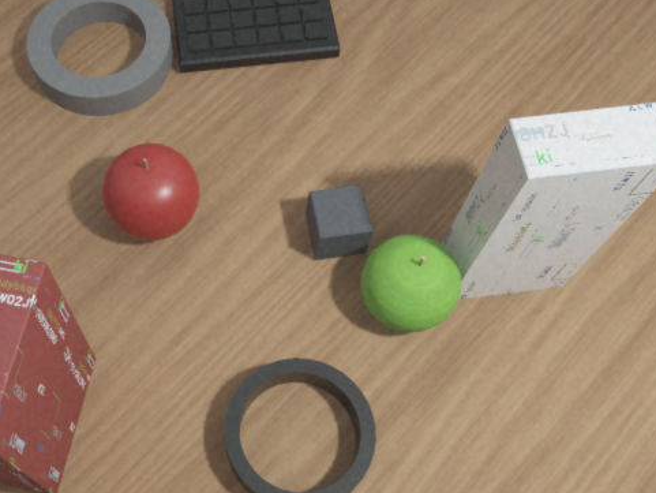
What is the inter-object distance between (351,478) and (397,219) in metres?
0.20

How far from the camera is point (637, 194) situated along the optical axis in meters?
0.46

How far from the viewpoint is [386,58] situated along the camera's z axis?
660 millimetres

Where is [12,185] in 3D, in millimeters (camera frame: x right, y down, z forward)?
(-239, -47, 574)

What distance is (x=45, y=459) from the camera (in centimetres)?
44.1

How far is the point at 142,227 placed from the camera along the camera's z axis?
1.723ft

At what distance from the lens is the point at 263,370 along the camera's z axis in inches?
19.99

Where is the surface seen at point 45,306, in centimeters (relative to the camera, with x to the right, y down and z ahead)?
(-14.6, 3.1, 39.4)

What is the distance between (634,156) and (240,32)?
12.98 inches

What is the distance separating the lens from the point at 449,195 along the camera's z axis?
0.61 meters

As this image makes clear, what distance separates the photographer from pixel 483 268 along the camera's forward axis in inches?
20.67

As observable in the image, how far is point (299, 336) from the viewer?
546mm

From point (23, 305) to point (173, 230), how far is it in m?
0.18
